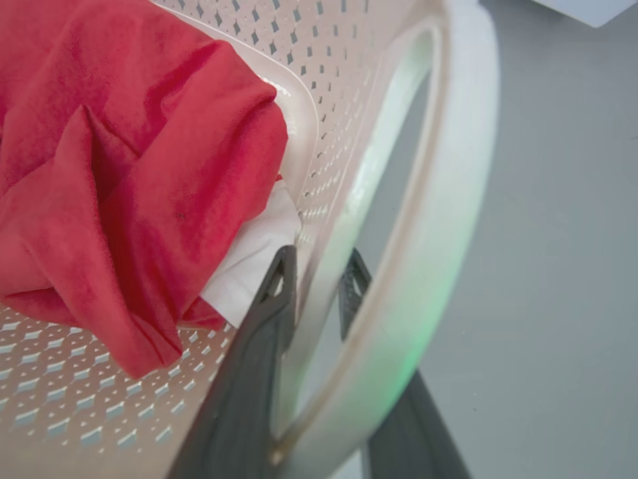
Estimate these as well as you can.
camera range to the point at (x=591, y=302) - 28.3 cm
lens-to-point at (x=627, y=232) distance - 29.1 cm
distance camera to the point at (x=52, y=336) - 17.1 cm
